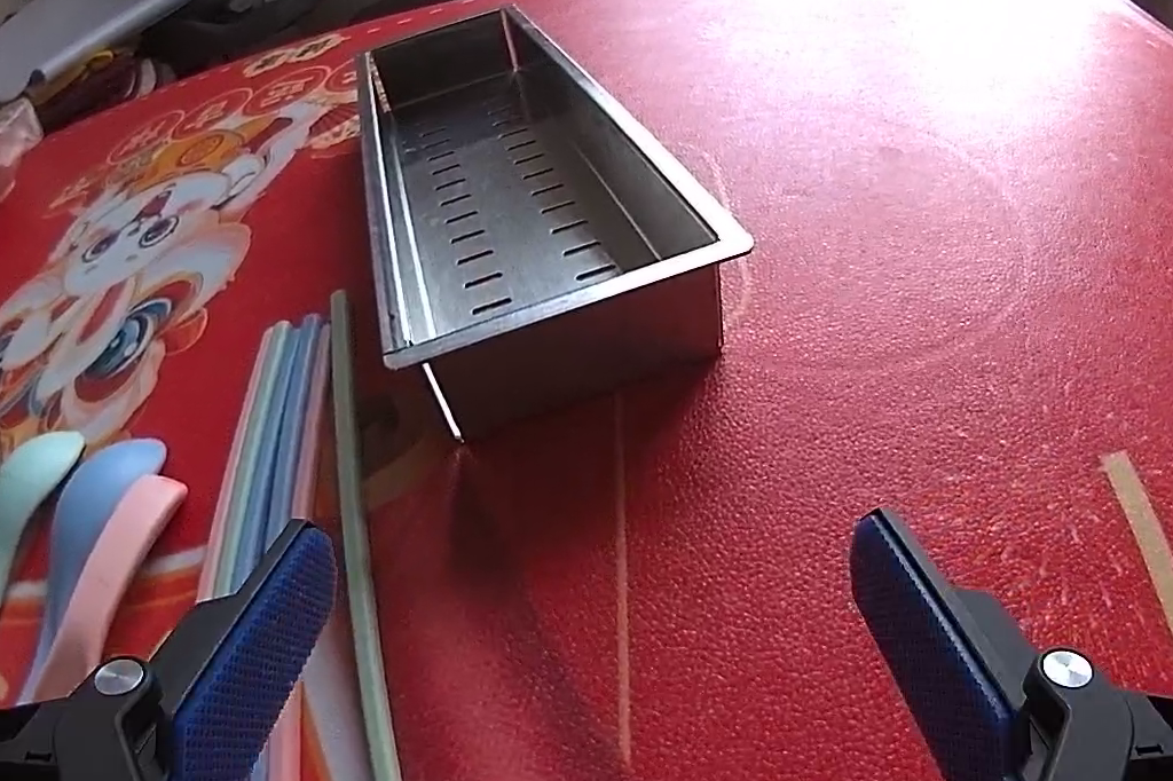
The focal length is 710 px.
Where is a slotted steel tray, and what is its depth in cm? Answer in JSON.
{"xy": [550, 257], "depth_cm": 25.7}
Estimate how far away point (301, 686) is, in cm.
15.0
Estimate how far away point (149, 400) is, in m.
0.242
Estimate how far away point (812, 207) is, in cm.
25.4
